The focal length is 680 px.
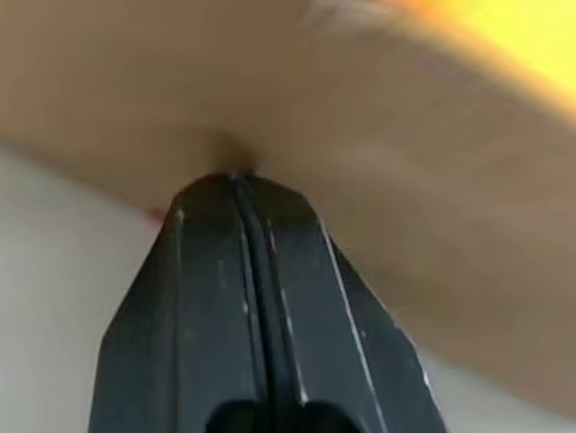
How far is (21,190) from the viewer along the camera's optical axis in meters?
0.103

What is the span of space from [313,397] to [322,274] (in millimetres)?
14

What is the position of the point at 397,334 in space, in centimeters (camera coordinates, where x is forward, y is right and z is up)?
(6.9, 1.0, -1.1)

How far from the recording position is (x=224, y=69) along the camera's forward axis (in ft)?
0.242

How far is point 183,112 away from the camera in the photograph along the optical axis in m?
0.082

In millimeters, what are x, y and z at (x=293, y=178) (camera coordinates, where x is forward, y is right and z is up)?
(90, 0, 5)

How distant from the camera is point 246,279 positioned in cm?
6.6

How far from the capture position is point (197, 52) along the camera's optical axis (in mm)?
71

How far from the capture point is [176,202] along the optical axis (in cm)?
7.4

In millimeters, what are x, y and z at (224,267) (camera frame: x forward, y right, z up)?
(67, -6, -5)

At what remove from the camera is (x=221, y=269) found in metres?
0.066

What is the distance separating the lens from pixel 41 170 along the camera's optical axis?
10.6cm

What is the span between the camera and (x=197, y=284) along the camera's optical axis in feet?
0.211
